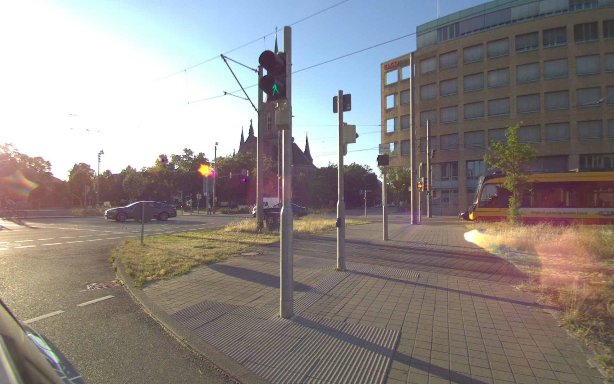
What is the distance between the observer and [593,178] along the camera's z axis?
60.9 ft

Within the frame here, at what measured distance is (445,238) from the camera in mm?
11210

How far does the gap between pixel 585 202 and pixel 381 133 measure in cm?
3121

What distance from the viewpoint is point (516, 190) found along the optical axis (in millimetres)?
17645

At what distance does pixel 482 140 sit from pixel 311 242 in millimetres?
36394

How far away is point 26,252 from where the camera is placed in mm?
8596

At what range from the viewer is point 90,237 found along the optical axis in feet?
41.1

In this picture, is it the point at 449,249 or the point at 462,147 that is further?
the point at 462,147

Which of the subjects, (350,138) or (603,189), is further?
(603,189)

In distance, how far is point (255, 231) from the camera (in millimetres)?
13687

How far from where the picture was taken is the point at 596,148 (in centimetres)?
3389

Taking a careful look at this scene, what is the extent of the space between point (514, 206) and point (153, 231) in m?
19.4

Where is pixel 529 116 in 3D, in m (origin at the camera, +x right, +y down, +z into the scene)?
(26.01, -8.29, 36.53)

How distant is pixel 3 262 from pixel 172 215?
59.0 feet

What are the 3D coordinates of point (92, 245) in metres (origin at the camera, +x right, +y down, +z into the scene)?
(-6.67, 1.68, 10.13)

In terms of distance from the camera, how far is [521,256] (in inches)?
305

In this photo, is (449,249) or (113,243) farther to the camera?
(113,243)

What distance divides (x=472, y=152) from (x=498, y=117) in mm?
4658

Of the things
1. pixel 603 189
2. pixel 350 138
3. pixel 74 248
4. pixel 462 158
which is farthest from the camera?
pixel 462 158

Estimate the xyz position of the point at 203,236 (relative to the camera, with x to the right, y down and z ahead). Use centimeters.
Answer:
(-400, 178, 1291)

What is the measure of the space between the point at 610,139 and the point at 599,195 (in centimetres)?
1961

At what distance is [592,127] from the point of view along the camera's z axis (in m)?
34.3

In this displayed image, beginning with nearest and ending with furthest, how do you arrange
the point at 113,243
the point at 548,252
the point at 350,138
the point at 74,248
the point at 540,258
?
the point at 350,138 < the point at 540,258 < the point at 548,252 < the point at 74,248 < the point at 113,243
